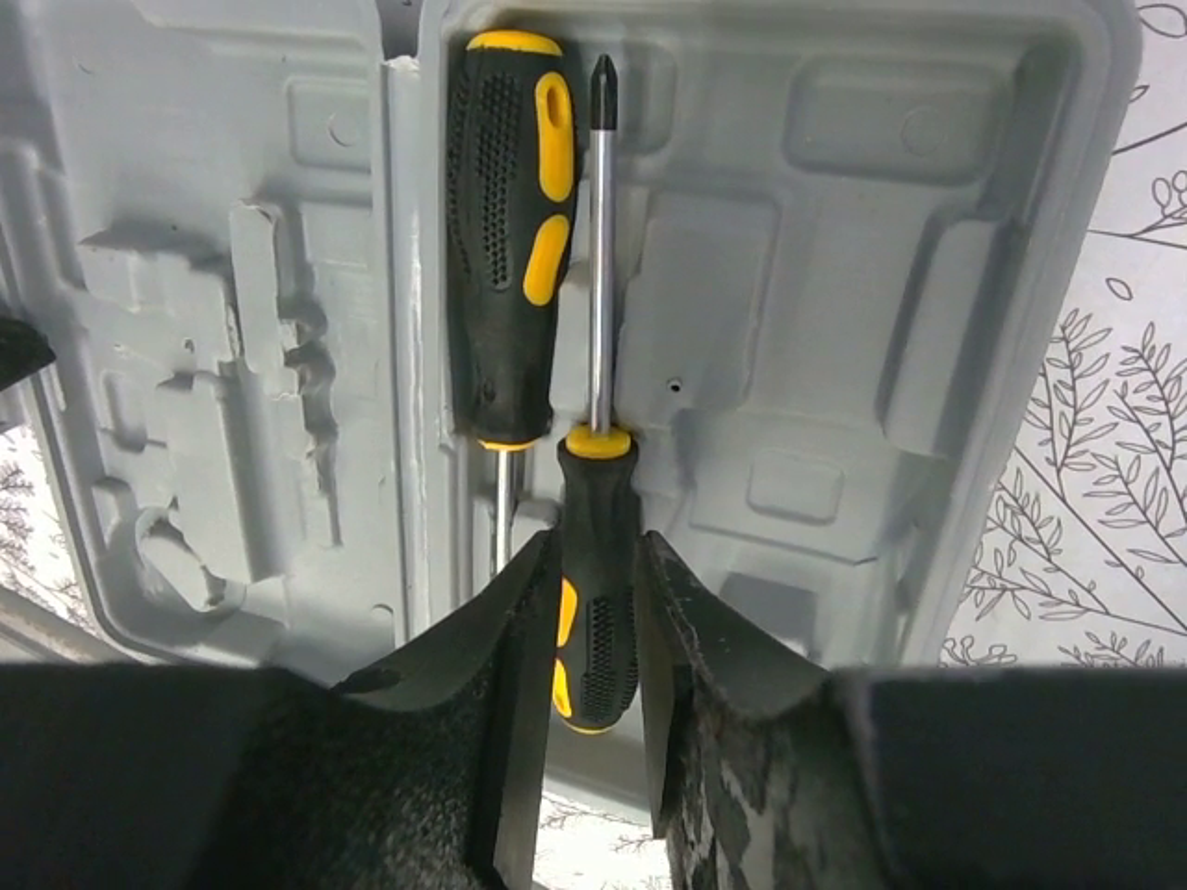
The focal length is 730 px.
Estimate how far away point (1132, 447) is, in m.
0.15
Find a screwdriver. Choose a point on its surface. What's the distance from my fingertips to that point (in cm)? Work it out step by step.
Where the fingertips would meet: at (596, 544), depth ≈ 14.9 cm
Screwdriver: at (512, 121), depth ≈ 13.3 cm
Forward = object depth - fingertip depth = 13.3 - 14.9 = -1.6 cm
Right of the fingertips ≈ -1.5 cm
Down from the fingertips ≈ -8.0 cm
Straight-line distance = √(forward² + right² + down²) = √((-1.6)² + (-1.5)² + (-8.0)²) = 8.3 cm
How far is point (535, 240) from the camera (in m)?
0.14
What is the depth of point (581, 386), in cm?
16.3
